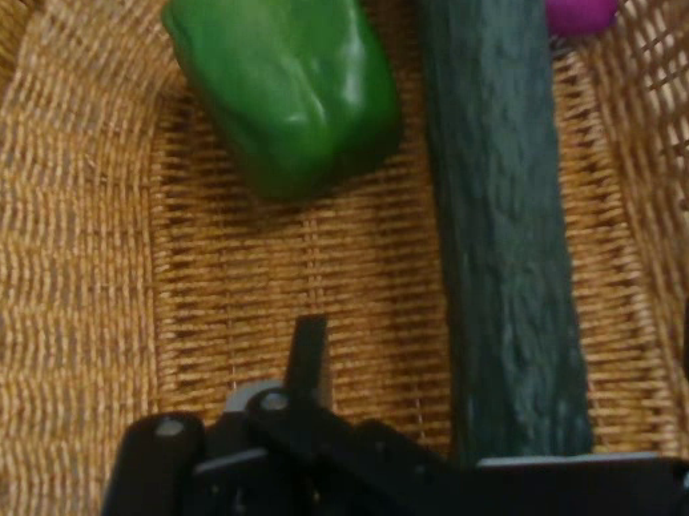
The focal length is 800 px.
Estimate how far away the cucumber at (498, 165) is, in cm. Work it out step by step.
Physical size ≈ 3.3 cm
Edges: (434, 171), (558, 160)
Apparent size = √((558 - 434)² + (171 - 160)²) = 124 px
Distance = focal length · physical size / apparent size = 800 · 3.3 / 124 = 21.3 cm
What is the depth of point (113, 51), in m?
0.31
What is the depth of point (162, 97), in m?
0.32
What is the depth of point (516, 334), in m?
0.20
